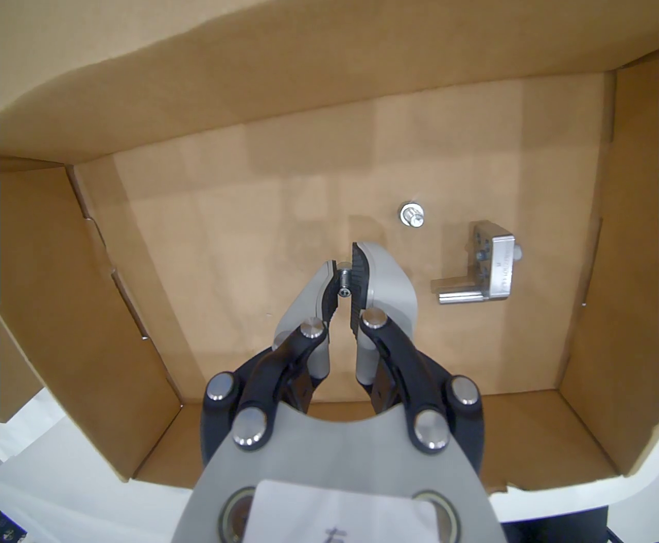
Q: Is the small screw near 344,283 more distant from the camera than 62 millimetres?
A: Yes
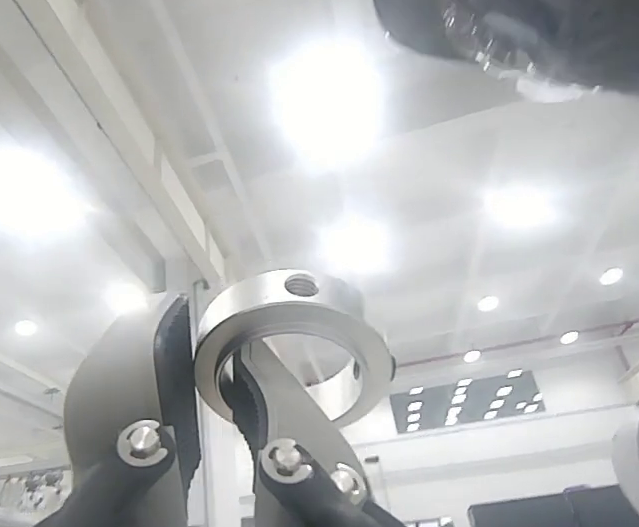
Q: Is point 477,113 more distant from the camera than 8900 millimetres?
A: No
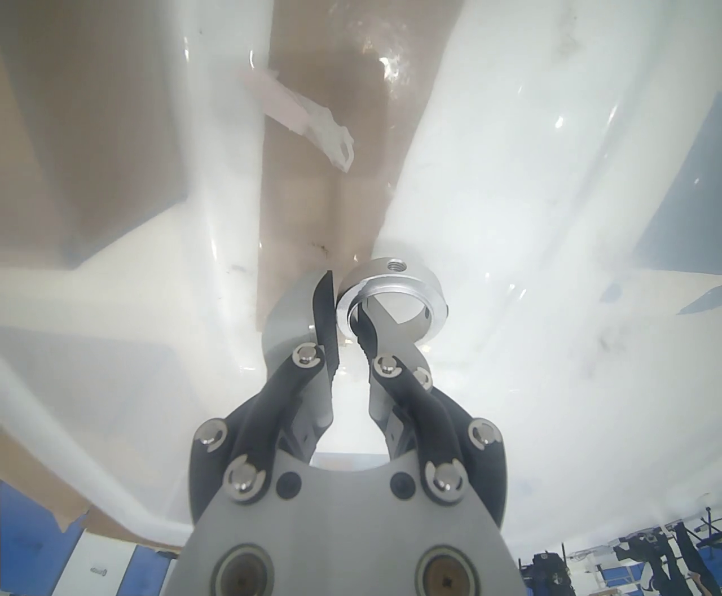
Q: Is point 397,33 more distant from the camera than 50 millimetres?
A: Yes
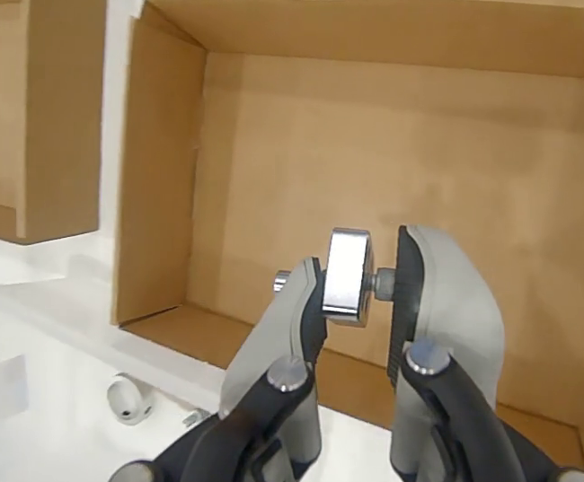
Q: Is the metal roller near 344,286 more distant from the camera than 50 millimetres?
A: Yes
